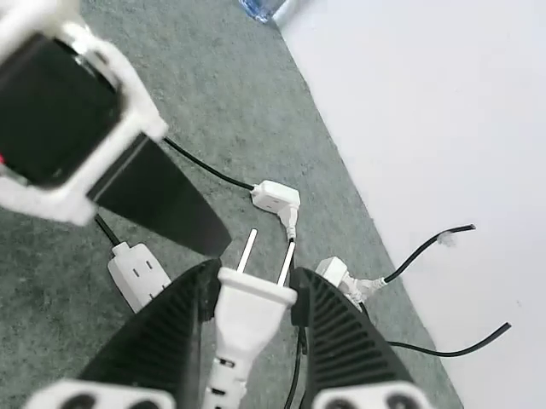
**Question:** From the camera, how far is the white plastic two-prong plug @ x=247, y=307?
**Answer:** I'd estimate 11.5 cm.

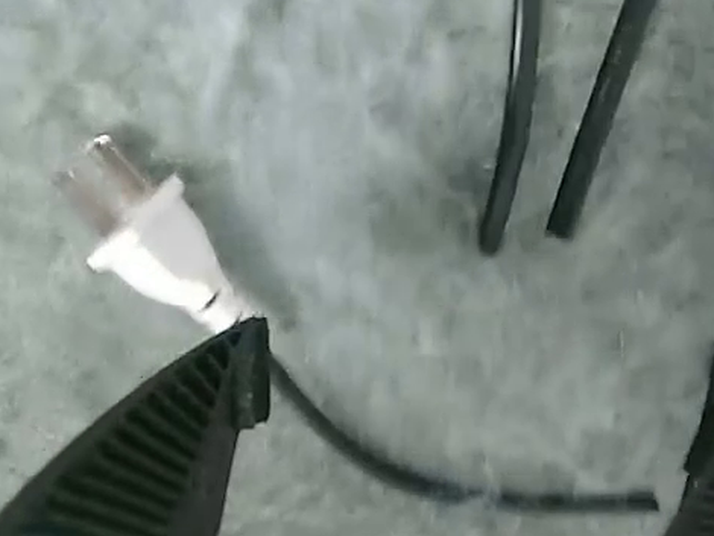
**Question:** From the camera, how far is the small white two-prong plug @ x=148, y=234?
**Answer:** I'd estimate 14.7 cm.

